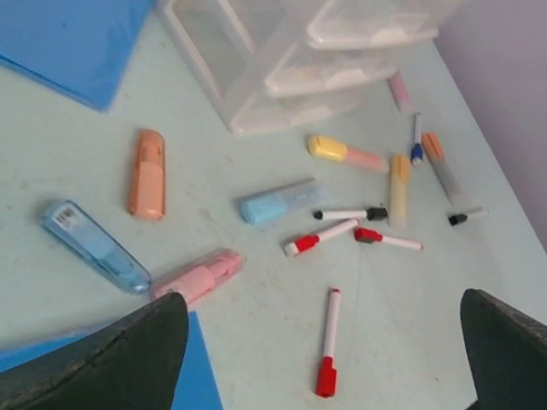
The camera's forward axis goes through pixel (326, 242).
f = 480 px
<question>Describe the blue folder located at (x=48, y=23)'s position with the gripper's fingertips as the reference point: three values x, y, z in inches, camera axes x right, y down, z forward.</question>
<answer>(-9.0, -7.8, 9.4)</answer>
